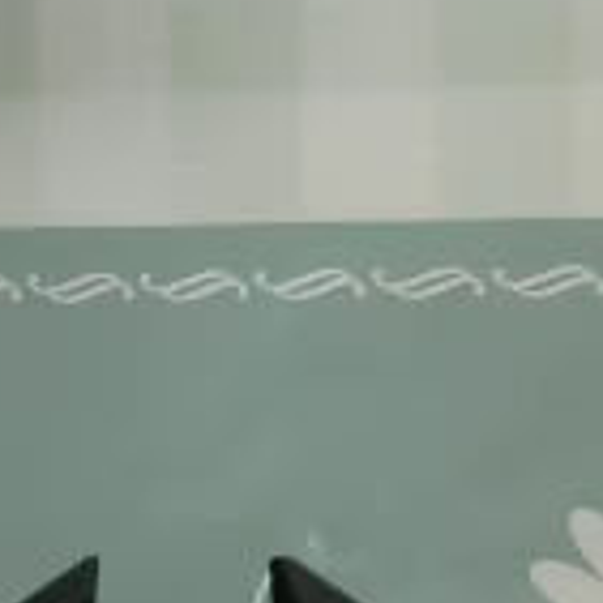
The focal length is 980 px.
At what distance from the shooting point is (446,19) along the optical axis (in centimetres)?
31.3

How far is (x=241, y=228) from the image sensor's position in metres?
0.31

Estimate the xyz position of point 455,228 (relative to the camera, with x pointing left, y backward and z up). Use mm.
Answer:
(-46, -312, 22)

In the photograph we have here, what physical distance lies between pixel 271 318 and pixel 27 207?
0.09 meters

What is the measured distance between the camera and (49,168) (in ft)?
1.02

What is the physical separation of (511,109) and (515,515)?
124mm

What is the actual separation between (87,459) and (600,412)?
16.0cm

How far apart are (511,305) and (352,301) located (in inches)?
1.87

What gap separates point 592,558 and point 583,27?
0.16m

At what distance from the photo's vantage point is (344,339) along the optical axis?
310 mm

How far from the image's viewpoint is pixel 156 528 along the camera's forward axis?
307 millimetres

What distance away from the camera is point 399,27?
1.027 feet

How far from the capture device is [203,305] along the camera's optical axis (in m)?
0.31

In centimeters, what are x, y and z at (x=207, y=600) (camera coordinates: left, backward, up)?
(3.0, -30.7, -9.6)

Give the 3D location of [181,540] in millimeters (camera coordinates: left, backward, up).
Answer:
(38, -307, -77)

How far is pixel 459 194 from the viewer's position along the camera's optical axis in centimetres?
31.2

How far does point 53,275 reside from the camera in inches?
12.17

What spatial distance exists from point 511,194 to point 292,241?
67mm
